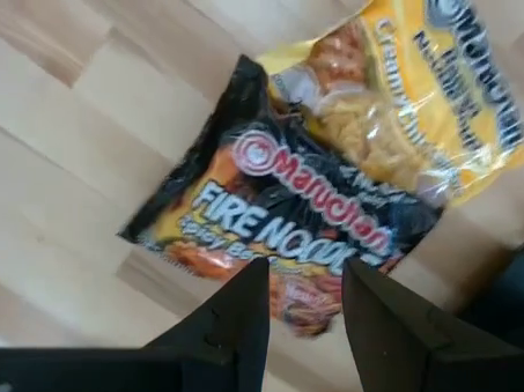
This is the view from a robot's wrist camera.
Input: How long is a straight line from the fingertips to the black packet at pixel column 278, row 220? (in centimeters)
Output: 8.4 centimeters
